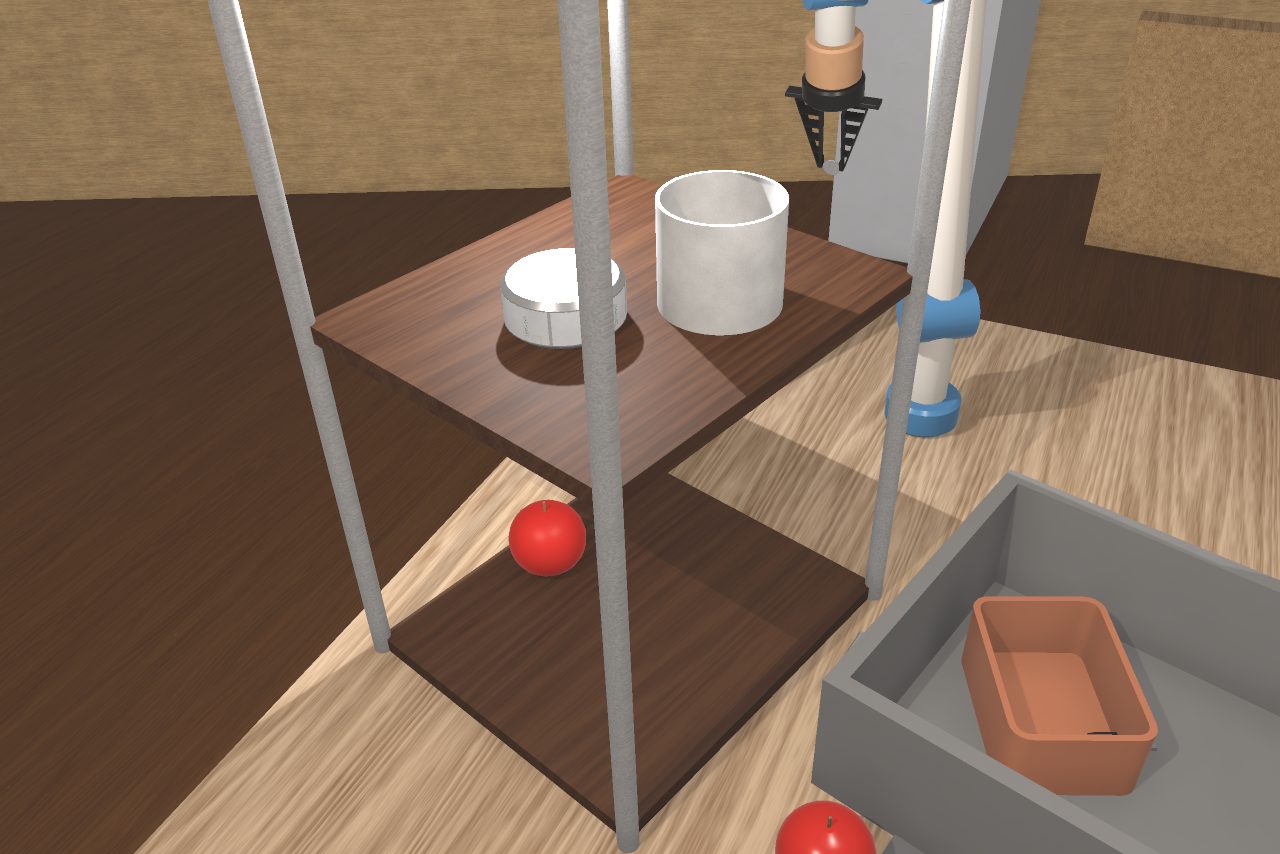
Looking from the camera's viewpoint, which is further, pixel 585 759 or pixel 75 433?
pixel 75 433

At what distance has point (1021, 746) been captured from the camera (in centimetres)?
77.3

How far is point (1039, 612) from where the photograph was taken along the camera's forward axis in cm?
88.2

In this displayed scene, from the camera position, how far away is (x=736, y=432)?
1.183m

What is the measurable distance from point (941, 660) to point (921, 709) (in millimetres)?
58

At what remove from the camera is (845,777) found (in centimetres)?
78.8

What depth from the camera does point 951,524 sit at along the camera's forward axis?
1.053 meters

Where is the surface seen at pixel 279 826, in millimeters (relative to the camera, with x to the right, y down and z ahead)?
(-271, 301, 804)

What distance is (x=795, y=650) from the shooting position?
0.909 metres

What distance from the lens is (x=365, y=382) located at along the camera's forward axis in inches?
95.61

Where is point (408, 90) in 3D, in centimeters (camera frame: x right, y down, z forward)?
(-66.9, -97.2, 308.5)

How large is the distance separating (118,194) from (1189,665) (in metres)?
3.282

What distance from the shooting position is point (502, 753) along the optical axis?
0.851 metres

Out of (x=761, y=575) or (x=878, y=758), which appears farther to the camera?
(x=761, y=575)

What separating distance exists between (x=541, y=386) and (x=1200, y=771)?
1.924 feet

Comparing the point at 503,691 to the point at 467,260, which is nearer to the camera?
the point at 467,260

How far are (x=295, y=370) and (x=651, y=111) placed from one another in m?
1.317
